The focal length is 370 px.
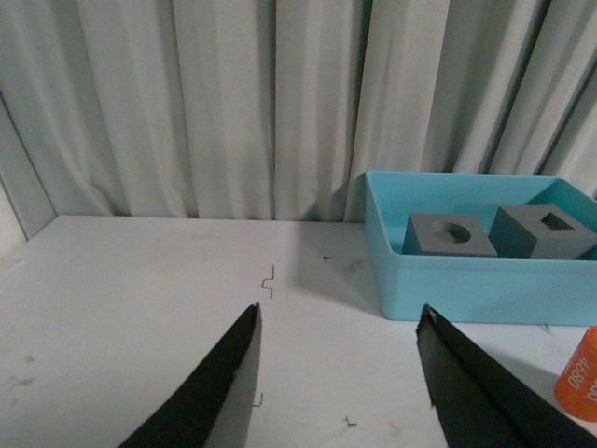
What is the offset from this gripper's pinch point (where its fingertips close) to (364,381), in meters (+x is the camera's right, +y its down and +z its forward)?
(0.061, 0.138, 0.289)

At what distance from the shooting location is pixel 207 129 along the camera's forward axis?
1.843 feet

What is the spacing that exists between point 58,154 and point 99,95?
5.24 inches

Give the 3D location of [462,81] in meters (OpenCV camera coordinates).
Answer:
(0.239, -0.215, 0.538)

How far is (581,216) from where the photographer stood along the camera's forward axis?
0.54m

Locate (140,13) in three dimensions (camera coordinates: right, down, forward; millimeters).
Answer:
(-205, -280, 478)

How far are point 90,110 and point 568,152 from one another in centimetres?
74.3

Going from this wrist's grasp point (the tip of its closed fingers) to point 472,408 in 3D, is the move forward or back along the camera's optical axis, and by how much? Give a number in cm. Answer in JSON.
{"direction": "back", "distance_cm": 2.8}

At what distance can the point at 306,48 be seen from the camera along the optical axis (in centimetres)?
49.1

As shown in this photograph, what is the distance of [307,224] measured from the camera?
25.79 inches

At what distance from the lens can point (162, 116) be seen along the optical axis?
0.56m

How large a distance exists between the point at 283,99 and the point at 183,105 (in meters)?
0.15

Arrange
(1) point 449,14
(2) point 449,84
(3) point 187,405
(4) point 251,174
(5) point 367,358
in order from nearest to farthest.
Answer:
(3) point 187,405
(5) point 367,358
(1) point 449,14
(2) point 449,84
(4) point 251,174

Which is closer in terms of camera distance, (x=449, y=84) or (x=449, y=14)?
(x=449, y=14)

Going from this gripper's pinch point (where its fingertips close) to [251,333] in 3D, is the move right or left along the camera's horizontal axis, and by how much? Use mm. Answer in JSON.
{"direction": "left", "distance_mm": 20}

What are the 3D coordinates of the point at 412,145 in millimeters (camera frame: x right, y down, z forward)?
(176, -129, 570)

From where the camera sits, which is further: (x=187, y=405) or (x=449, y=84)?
(x=449, y=84)

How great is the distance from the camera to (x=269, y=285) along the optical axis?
51.9 centimetres

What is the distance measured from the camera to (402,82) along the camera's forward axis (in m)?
0.51

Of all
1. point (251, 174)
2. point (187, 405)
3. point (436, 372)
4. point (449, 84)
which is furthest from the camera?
point (251, 174)

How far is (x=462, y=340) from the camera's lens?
3.30 inches

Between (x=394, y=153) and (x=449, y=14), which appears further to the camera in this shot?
(x=394, y=153)

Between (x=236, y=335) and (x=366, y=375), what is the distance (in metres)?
0.35

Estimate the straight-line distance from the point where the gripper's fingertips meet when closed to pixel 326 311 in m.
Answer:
0.39

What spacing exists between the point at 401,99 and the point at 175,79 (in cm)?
32.5

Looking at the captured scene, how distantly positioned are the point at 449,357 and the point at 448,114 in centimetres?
55.8

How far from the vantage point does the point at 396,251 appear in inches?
22.95
